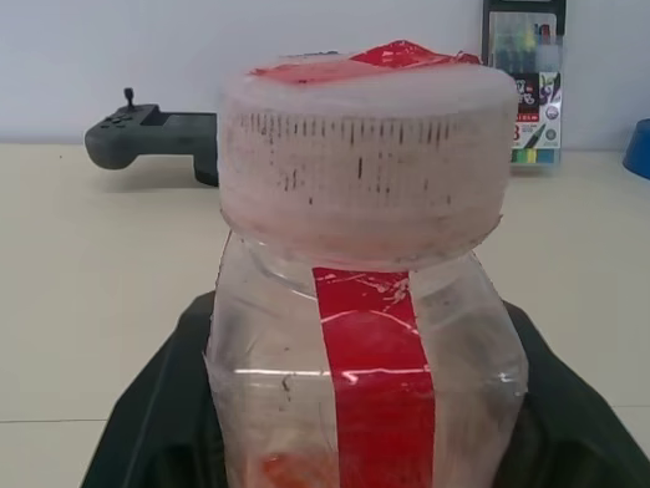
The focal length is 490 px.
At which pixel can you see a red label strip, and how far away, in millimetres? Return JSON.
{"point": [372, 415], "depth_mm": 58}
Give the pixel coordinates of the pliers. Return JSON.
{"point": null}
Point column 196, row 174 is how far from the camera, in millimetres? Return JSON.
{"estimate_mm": 428}
